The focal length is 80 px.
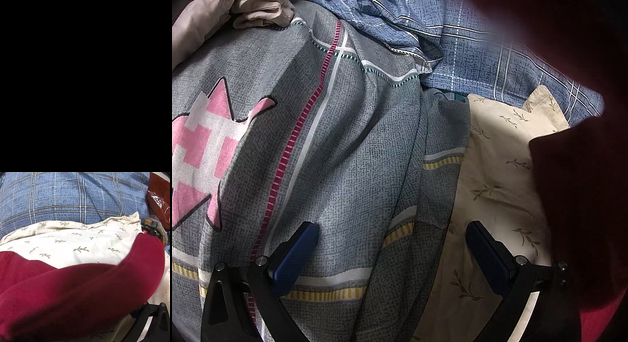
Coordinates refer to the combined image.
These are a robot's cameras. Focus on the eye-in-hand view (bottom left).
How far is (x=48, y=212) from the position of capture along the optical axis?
19.1 cm

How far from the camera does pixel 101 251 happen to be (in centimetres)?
14.9

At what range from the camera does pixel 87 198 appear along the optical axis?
185 millimetres

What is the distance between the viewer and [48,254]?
0.448 ft

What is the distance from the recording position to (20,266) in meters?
0.117

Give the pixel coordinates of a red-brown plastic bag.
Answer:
(167, 202)

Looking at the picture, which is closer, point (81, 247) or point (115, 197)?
point (81, 247)

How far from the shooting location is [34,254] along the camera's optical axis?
0.143m

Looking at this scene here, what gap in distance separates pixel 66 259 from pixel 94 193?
0.201 meters

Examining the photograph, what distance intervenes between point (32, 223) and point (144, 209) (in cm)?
43.0

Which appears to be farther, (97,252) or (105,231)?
(105,231)

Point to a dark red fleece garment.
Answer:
(69, 296)

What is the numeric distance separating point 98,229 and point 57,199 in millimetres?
146

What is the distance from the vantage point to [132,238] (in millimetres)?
186

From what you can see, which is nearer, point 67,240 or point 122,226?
point 67,240

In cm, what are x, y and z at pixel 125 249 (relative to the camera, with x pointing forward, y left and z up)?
(16.1, -9.0, 1.6)

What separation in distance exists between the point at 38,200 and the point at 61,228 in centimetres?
12.4

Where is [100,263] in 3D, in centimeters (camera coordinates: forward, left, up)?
(12.9, -2.5, -1.0)

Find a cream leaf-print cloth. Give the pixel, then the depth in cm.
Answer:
(82,245), 14.8 cm

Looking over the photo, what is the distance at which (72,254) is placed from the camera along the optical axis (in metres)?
0.132
